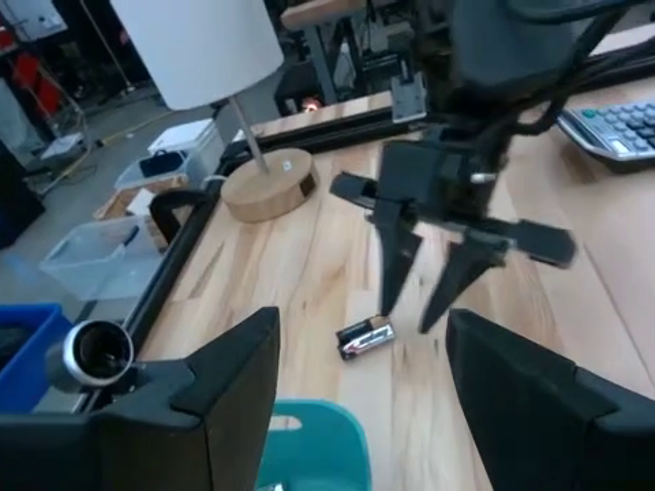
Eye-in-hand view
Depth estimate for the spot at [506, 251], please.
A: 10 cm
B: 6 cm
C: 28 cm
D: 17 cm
C: 28 cm

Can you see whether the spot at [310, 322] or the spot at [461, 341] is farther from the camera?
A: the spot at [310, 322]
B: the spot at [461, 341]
A: the spot at [310, 322]

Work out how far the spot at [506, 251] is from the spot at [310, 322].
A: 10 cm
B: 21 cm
B: 21 cm

